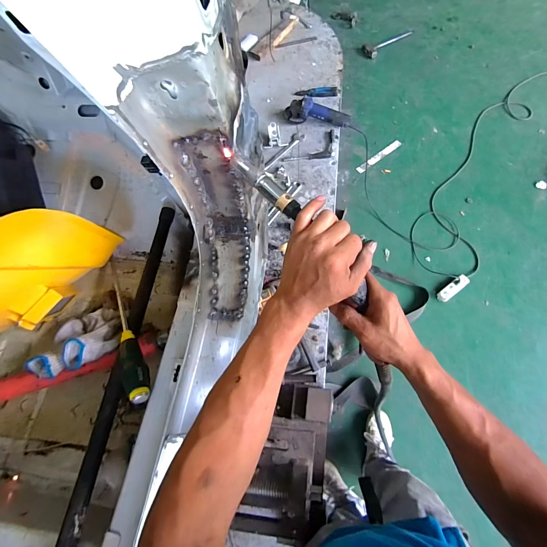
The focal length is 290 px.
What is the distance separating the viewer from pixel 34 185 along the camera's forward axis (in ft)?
2.249

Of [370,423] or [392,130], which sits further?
[392,130]

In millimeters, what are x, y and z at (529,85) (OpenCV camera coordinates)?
(1858, -1359, 1822)

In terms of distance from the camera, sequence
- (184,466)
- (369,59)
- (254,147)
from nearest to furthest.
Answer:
1. (184,466)
2. (254,147)
3. (369,59)

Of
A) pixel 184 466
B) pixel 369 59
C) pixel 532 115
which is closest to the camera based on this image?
pixel 184 466

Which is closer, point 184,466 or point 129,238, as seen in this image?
point 184,466

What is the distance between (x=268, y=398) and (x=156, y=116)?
0.335 metres

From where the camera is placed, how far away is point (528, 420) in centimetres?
114.9

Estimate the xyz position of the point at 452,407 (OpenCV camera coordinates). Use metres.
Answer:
(0.213, 0.155, 0.337)

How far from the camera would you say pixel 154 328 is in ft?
2.018

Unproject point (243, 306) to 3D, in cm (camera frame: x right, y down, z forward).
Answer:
(-4.8, 5.4, 52.7)

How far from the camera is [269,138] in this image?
1.244 metres

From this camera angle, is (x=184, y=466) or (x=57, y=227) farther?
(x=57, y=227)

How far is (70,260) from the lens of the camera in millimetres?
571

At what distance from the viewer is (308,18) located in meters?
1.570

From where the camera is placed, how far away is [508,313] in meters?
1.317

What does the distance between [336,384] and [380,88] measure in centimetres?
208.4

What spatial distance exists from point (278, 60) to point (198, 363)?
1.629 meters

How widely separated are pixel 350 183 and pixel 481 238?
31.56 inches

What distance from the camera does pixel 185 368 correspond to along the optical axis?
1.541ft

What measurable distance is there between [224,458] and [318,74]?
1.631 meters

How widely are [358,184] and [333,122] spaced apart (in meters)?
0.602

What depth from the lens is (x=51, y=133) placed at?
74.6 cm
